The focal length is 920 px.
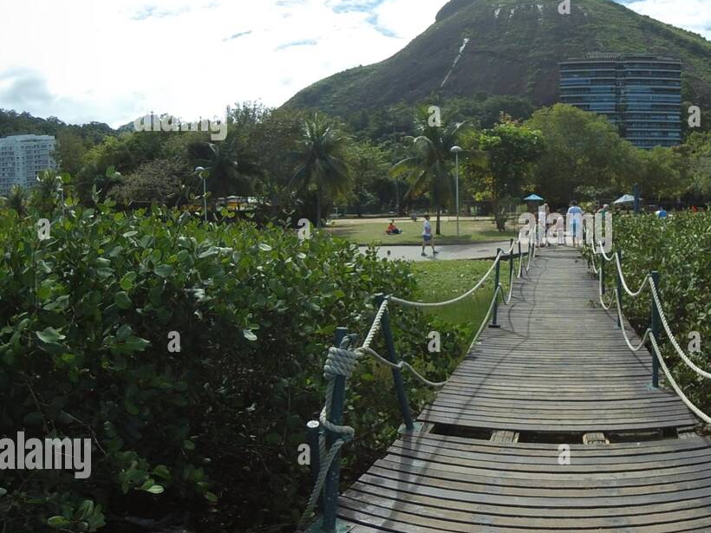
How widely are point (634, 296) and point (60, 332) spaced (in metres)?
9.93

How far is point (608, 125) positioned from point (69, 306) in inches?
2278

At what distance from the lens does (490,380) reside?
948 centimetres

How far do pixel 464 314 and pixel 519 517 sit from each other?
392 inches

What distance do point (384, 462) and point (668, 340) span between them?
461 cm

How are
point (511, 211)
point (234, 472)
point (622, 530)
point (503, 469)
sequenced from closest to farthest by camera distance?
1. point (622, 530)
2. point (503, 469)
3. point (234, 472)
4. point (511, 211)

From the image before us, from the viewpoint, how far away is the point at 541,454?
7.09 m

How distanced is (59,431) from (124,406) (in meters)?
0.54

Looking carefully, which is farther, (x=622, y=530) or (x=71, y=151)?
(x=71, y=151)

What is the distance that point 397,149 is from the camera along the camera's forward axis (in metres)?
72.3

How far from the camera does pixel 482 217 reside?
6029 centimetres

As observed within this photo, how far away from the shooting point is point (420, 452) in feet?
24.2

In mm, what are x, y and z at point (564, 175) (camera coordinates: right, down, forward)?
(13626, -5780, 56805)

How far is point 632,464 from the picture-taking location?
22.1 feet

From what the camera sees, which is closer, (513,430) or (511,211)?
(513,430)

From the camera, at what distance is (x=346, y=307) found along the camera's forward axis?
8991mm

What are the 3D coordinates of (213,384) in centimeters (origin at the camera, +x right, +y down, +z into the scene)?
(-94, 87, 734)

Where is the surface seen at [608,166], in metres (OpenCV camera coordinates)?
(16.94, -6.54, 58.10)

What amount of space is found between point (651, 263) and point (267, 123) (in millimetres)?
39850

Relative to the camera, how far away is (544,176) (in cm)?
5580

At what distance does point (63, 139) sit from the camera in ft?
211

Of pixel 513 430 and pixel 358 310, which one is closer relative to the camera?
pixel 513 430

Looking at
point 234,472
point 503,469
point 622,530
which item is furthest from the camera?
point 234,472
